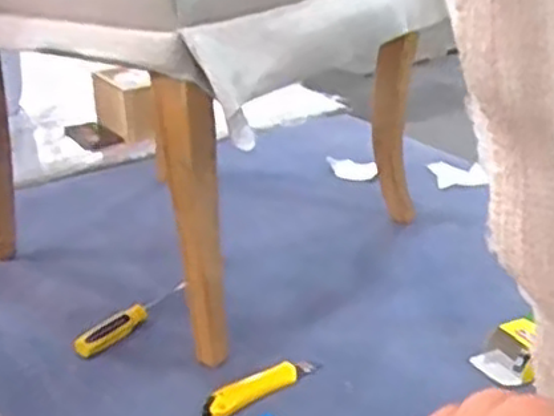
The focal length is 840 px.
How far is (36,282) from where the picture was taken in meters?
1.31

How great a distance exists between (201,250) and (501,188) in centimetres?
75.2

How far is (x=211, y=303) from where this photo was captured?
101.2cm

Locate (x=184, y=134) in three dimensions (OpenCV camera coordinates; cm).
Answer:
(-10.4, -8.0, 93.4)

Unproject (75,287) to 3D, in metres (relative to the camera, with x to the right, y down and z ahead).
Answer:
(-0.310, 0.123, 1.276)

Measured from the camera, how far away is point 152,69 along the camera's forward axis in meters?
0.95

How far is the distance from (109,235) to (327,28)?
1.934ft

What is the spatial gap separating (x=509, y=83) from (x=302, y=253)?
1048mm

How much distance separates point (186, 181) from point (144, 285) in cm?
35.5

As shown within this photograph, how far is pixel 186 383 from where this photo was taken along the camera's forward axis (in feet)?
3.28

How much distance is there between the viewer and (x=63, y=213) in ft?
4.96

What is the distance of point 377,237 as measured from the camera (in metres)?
1.33

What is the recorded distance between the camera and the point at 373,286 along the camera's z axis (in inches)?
45.91

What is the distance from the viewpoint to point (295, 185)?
1601 millimetres

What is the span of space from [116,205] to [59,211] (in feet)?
0.34

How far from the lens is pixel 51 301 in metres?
1.25

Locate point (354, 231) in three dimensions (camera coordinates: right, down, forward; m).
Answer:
(0.124, 0.040, 1.364)
